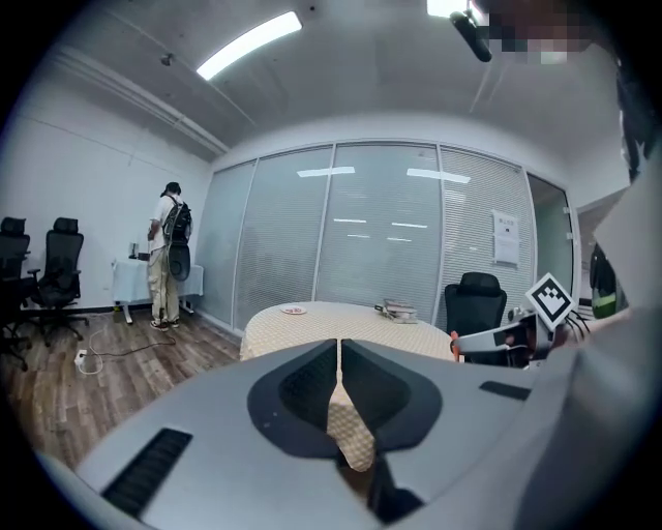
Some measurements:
Please tell me the depth of pixel <250, 175> as seen from the camera.
roughly 1.82 m
From the camera, how far is pixel <289, 162>?
roughly 1.66 m
Pick the farther one: pixel <320, 201> or pixel <215, 310>.
pixel <215, 310>
Tell me the distance from the viewpoint to pixel <264, 230>.
roughly 1.68 m
camera to pixel <269, 214> distance pls
roughly 1.68 m
So how far is pixel <264, 230> from pixel <269, 214>?
roughly 0.19 m
What's the distance to pixel <321, 185> from the camera position?
roughly 1.52 m
